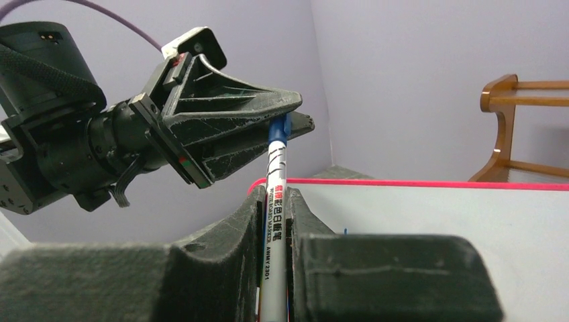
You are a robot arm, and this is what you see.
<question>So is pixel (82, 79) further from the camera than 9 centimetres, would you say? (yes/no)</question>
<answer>Yes.</answer>
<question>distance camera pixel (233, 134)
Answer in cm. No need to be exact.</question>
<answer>18 centimetres.</answer>
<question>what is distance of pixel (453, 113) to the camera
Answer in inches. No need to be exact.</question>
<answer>24 inches.</answer>
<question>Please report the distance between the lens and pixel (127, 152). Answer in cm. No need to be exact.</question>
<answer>21 centimetres.</answer>
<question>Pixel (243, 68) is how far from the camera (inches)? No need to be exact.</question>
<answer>31 inches.</answer>
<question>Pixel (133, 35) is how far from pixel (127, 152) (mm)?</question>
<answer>552 millimetres.</answer>
